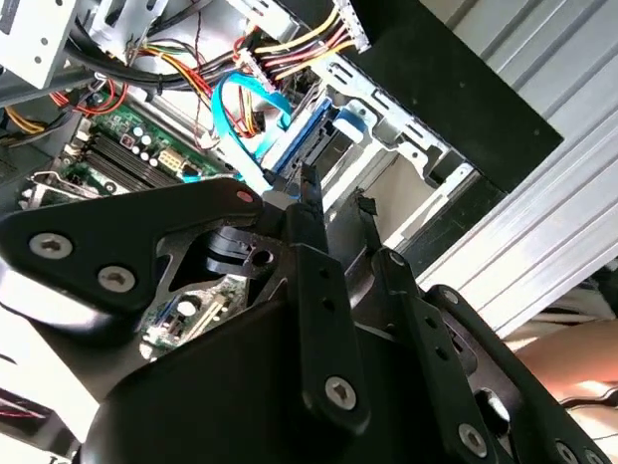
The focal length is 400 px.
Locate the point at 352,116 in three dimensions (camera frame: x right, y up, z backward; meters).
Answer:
(0.023, 0.060, -0.203)

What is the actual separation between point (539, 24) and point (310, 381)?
377 mm

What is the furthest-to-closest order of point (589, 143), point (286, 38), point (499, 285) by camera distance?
1. point (499, 285)
2. point (589, 143)
3. point (286, 38)

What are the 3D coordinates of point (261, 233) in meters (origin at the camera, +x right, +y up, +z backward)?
(-0.014, 0.000, -0.113)

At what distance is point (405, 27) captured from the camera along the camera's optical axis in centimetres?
16.9

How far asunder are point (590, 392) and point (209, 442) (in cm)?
47.9

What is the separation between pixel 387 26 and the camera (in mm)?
169

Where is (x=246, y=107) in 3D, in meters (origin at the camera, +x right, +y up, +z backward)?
(-0.047, 0.093, -0.293)

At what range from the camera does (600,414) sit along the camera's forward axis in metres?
0.394

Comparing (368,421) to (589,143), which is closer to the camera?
(368,421)

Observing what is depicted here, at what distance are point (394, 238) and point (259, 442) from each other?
0.180 m

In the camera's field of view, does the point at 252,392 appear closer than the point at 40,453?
Yes

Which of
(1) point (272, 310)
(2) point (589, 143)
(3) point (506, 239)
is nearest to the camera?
(1) point (272, 310)

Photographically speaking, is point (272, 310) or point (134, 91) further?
point (134, 91)

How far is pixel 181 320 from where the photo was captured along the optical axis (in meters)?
0.466

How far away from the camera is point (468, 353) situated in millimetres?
109

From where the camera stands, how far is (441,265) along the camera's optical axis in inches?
17.24

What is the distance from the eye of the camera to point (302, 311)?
7.7 cm

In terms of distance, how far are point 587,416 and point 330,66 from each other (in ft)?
1.437

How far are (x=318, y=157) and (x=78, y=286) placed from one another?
17.1 cm

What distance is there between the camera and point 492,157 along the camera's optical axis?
0.638ft

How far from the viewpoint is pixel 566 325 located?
19.21 inches

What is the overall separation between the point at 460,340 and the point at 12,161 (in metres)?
0.403
